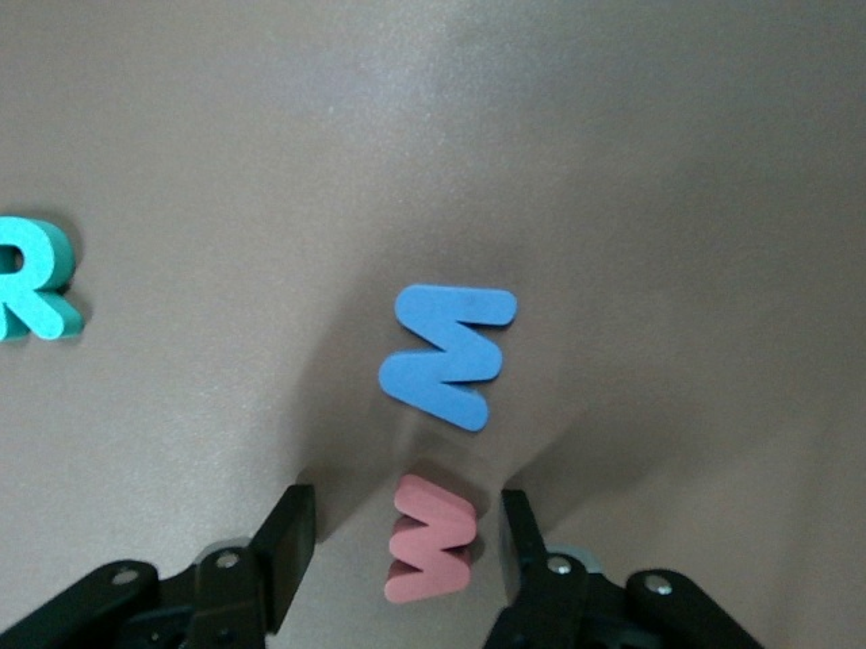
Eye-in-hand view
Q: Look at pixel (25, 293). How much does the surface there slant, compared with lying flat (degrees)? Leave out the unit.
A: 1
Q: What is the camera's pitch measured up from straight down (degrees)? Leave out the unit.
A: 7
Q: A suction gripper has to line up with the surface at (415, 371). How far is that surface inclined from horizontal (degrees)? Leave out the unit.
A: 1
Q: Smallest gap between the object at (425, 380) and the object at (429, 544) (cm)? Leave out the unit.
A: 1.9
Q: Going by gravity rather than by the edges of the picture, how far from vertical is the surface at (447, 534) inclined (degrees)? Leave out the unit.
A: 88
